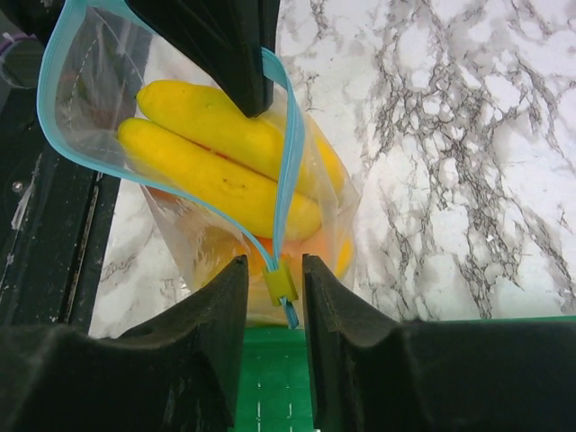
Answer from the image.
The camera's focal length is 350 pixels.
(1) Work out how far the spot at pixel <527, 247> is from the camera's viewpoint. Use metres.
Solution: ~0.365 meters
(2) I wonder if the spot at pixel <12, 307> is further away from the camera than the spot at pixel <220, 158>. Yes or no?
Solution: yes
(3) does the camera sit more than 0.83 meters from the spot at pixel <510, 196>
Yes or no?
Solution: no
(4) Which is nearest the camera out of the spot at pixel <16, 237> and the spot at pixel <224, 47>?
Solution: the spot at pixel <224, 47>
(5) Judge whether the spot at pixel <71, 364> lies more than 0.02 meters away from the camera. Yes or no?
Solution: yes
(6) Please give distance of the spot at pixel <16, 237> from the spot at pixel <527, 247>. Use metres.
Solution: ~0.532 meters
